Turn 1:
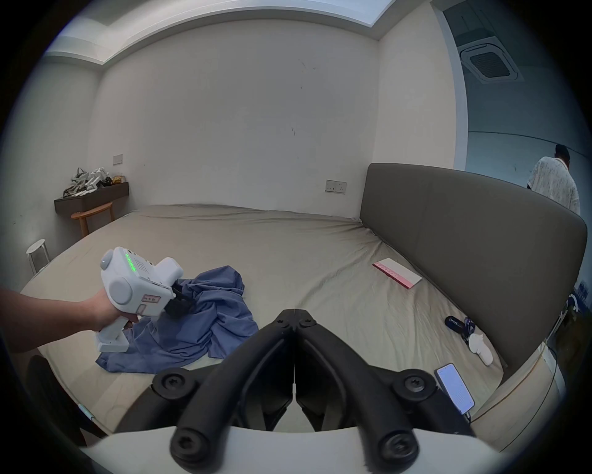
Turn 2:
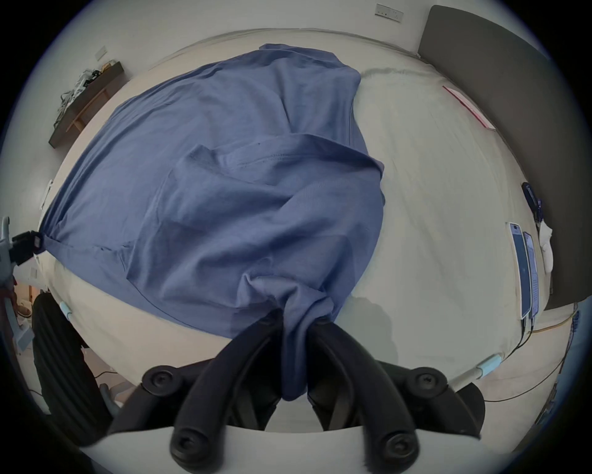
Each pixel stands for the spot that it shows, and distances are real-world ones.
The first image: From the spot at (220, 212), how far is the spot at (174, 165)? about 64.3 centimetres
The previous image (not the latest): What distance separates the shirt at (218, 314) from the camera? about 36.2 centimetres
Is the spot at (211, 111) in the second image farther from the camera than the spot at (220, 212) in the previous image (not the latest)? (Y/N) N
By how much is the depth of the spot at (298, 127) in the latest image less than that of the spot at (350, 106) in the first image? 96.2 centimetres
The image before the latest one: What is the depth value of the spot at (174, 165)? about 118.3 centimetres
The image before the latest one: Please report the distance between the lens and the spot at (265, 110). about 110.1 centimetres
